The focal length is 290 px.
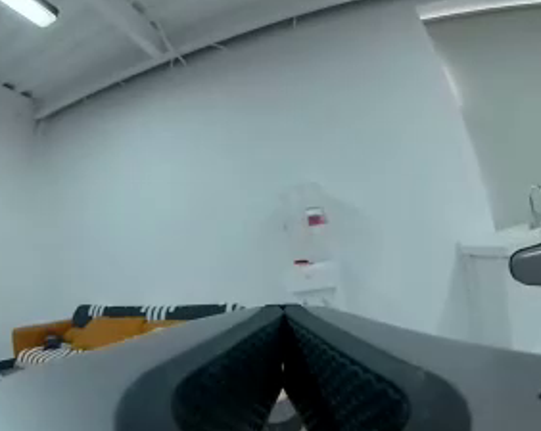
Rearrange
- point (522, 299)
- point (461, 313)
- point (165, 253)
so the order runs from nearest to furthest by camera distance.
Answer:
point (522, 299), point (461, 313), point (165, 253)

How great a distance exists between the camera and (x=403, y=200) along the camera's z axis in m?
1.737

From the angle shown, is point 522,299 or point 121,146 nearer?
point 522,299

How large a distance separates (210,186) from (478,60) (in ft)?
7.436

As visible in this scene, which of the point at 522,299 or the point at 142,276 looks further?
the point at 142,276

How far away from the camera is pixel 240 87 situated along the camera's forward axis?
2.113m

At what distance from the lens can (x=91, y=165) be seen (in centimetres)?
249.7

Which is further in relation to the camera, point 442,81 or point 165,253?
point 165,253

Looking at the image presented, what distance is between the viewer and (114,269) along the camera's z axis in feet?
7.572

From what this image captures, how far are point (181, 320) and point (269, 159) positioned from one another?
1.268 metres

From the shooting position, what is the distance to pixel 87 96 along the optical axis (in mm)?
2639

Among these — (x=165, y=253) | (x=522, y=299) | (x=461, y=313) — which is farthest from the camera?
(x=165, y=253)

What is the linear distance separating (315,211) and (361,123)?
2.415 feet

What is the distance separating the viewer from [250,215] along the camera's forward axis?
2.002 m

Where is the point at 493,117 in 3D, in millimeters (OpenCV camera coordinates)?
(1579, -629, 1650)

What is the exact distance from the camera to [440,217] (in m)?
1.671

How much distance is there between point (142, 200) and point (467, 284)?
2400mm

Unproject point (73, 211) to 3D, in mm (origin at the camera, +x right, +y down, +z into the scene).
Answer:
(-1870, 22, 2504)

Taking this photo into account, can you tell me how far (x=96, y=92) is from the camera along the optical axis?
2.599 meters

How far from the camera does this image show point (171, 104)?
7.514 feet

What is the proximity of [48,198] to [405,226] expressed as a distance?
3277 millimetres

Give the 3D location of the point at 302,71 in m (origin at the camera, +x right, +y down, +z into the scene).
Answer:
(0.237, -1.072, 1.982)

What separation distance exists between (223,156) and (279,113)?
0.518 metres
